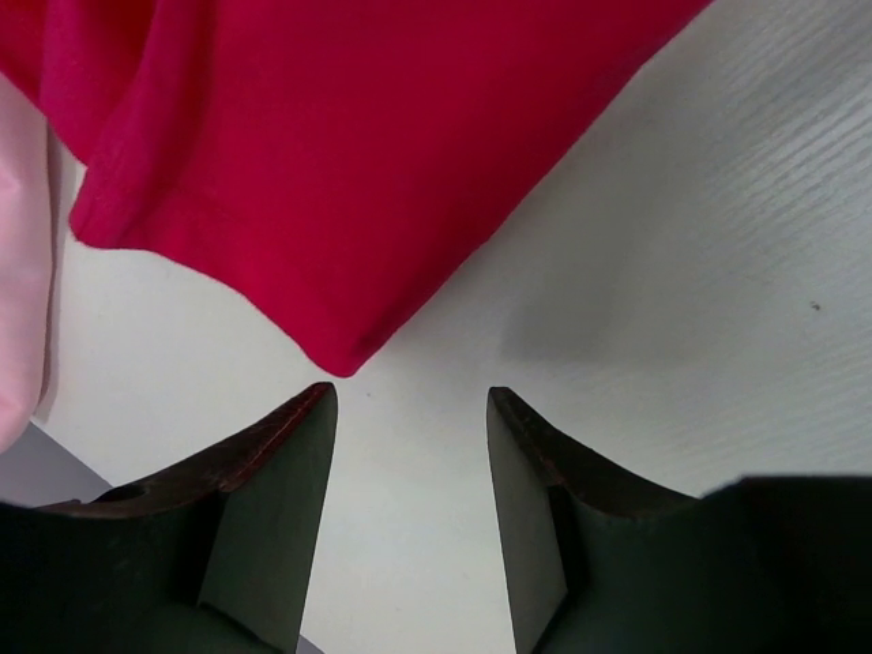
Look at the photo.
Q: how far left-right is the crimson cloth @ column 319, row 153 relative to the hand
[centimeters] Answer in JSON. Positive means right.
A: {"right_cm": -2.2}
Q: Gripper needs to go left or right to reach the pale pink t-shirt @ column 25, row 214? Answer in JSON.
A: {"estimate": "left"}
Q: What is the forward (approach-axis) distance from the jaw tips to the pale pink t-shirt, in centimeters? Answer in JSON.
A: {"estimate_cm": 6.4}
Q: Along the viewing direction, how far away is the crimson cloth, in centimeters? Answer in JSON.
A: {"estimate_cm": 13.0}
